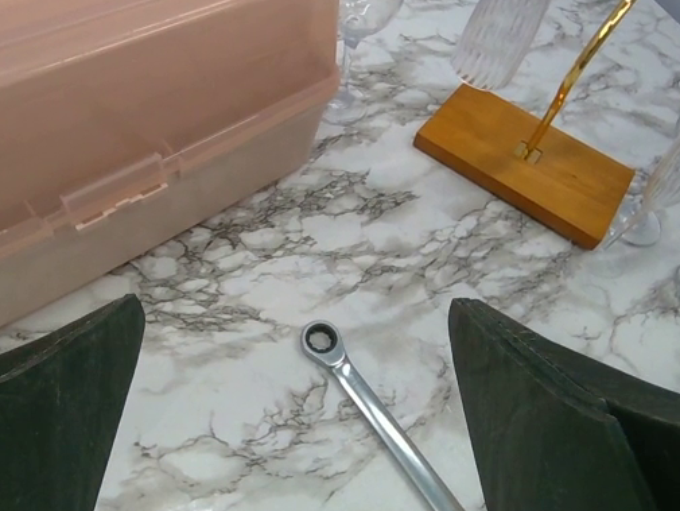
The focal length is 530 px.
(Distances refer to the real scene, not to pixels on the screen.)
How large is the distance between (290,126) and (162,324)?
7.63 inches

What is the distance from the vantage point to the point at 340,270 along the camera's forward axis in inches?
18.73

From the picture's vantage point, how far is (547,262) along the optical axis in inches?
20.49

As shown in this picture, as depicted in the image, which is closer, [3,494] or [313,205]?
[3,494]

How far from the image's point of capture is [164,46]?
0.31 m

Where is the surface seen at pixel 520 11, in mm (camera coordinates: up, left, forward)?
(180, -133, 388)

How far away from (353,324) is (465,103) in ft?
0.98

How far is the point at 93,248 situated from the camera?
1.262 ft

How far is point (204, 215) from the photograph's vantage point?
0.46 m

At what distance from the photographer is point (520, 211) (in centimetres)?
55.0

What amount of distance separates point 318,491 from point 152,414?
13.3 cm

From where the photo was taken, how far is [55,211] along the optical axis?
0.33 metres

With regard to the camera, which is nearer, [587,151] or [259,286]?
[259,286]

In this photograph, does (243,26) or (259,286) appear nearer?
(243,26)

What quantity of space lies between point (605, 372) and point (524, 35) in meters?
0.37

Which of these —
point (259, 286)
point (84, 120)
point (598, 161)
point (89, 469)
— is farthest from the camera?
point (598, 161)

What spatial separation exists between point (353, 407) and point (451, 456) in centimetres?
8.3

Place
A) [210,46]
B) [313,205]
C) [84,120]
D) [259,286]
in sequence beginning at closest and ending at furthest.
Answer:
[84,120] → [210,46] → [259,286] → [313,205]

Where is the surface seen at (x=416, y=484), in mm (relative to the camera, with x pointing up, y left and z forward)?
(-166, -55, 386)

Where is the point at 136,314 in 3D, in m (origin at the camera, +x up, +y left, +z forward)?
(-0.017, 0.057, 0.146)

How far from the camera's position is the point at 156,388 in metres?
0.39

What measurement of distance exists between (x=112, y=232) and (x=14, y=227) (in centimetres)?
7.5

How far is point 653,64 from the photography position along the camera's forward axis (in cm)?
73.7
